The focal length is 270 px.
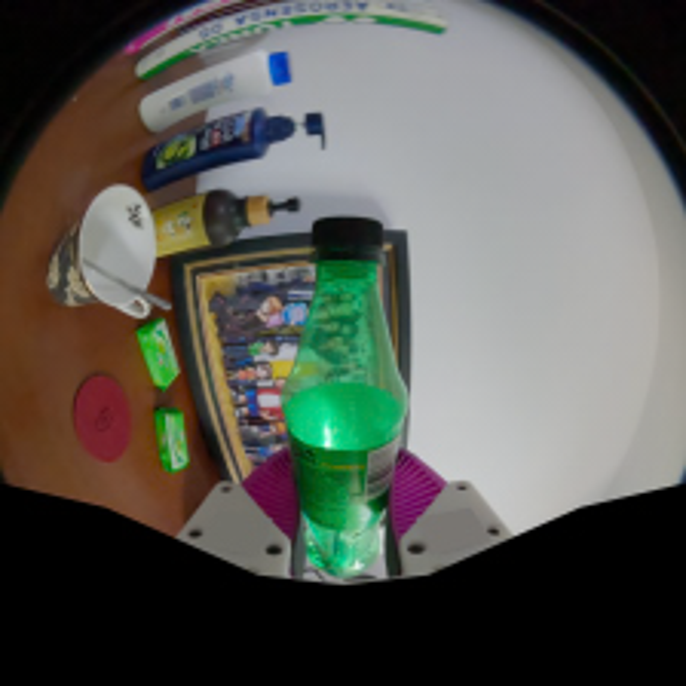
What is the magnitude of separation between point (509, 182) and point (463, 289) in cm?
27.0

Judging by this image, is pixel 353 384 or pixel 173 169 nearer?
pixel 353 384

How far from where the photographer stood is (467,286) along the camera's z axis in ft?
1.465

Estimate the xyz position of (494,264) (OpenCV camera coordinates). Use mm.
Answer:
(288, -147, 438)

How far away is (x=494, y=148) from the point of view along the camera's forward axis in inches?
14.69

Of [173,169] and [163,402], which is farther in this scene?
[163,402]

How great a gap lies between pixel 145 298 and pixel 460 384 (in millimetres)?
524

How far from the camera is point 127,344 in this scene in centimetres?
23.4

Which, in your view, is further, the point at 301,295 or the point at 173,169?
the point at 301,295

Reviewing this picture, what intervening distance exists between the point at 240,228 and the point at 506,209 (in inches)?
19.00

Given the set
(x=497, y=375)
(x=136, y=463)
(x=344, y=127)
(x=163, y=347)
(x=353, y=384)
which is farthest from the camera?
(x=497, y=375)

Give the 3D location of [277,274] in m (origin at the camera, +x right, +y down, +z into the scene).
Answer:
(-0.094, -0.096, 0.364)

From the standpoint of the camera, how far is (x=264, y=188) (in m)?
0.387

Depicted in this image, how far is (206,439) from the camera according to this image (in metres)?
0.392

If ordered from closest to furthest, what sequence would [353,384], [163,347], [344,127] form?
[353,384], [163,347], [344,127]

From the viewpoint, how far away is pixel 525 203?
40.5 centimetres

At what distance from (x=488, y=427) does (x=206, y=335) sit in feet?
1.959

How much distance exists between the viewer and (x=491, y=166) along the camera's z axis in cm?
38.6

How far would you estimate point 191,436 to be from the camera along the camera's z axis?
35.5 cm

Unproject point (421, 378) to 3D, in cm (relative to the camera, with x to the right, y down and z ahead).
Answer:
(14.6, 6.8, 48.6)

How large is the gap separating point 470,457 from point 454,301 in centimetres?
37.8

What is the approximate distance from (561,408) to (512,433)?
19.4 cm

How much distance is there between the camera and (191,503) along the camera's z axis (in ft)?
0.996
